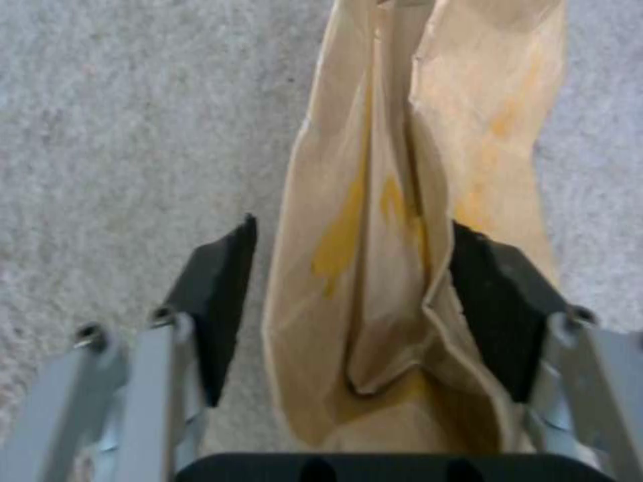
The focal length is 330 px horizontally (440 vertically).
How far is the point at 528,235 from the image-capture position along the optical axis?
0.15m

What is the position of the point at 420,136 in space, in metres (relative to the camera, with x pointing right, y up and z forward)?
(0.039, 0.031, 0.130)

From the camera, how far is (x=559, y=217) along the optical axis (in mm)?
163

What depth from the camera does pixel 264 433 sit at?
0.14 metres

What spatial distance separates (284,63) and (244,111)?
0.03 m

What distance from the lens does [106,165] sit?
142 mm

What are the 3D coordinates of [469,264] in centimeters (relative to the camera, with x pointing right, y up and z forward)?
(5.0, -0.6, 11.2)

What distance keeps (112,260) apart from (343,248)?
0.322 feet

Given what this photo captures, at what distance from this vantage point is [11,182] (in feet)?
0.45

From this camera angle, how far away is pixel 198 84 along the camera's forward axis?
0.502 feet

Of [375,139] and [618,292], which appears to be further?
[618,292]

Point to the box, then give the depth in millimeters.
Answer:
(408,233), 130 millimeters

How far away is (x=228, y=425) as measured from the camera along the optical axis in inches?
5.39

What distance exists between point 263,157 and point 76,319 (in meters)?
0.09

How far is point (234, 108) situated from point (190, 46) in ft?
0.10

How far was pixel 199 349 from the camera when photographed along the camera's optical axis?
0.266 ft

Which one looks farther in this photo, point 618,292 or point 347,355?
point 618,292
